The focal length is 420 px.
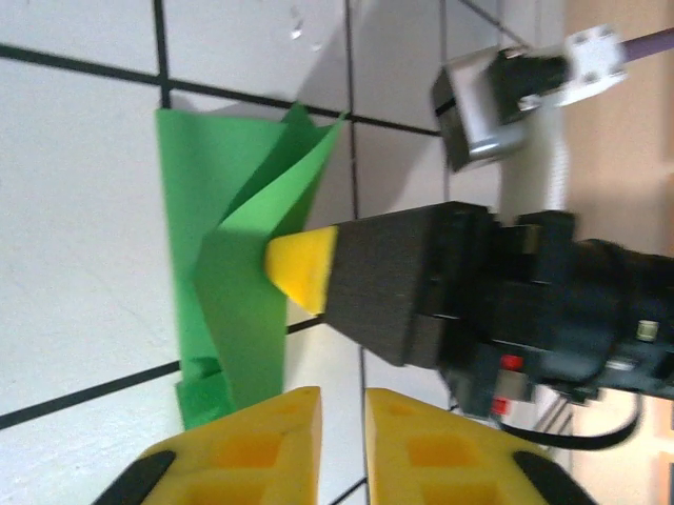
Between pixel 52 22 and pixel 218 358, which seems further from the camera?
pixel 218 358

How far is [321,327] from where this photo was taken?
20.5cm

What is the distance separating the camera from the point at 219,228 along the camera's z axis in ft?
0.523

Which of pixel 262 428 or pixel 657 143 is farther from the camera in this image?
pixel 657 143

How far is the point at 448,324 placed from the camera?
0.494 feet

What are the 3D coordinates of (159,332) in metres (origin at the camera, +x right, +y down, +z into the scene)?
(-0.061, 0.027, 0.145)

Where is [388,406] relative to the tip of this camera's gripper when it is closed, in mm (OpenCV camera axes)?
(9, -5, -15)

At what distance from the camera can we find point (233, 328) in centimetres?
16.6

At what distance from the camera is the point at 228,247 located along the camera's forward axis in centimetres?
16.3

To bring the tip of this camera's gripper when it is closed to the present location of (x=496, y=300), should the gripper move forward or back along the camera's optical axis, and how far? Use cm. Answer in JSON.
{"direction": "forward", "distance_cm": 3.4}

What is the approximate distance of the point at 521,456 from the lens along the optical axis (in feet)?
0.205

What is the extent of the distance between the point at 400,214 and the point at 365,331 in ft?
0.143

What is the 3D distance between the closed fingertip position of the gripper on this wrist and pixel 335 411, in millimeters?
130

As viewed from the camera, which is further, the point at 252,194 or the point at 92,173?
the point at 252,194

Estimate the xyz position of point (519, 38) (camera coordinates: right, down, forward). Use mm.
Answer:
(171, -201, 382)

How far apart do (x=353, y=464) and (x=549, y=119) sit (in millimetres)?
194

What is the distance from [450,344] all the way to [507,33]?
0.330 meters

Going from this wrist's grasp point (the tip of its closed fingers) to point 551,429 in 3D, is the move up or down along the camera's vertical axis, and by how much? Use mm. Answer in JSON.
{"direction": "down", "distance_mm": 185}

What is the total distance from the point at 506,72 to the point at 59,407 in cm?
18.3

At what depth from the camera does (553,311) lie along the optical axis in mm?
123

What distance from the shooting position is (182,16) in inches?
5.75

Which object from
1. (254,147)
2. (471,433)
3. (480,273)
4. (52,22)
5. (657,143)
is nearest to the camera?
(471,433)

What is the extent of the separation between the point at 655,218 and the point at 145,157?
584 millimetres

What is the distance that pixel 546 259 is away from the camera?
0.123m

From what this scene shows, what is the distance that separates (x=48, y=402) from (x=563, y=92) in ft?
0.643

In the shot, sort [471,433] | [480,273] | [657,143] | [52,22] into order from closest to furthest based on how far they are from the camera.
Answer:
[471,433]
[52,22]
[480,273]
[657,143]

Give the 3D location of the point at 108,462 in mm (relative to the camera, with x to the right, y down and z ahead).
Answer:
(-74, 68, 134)
